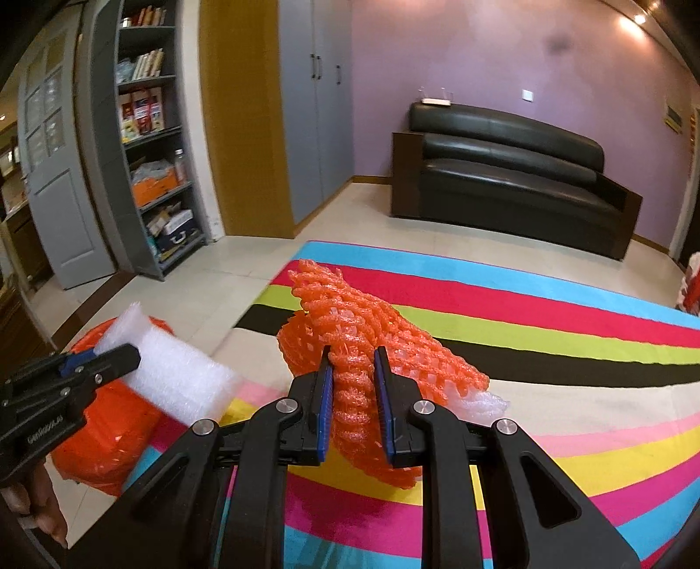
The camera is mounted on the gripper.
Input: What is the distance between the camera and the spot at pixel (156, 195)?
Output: approximately 1.02 m
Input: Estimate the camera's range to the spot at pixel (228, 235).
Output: approximately 1.54 m
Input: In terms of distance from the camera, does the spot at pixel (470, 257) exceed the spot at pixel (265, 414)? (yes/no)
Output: yes
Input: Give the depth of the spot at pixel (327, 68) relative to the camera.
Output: approximately 1.30 m
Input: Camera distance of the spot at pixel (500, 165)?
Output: approximately 1.54 m
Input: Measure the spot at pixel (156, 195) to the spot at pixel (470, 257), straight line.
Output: approximately 1.61 m
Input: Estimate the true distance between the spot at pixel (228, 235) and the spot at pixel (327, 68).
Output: approximately 1.26 m
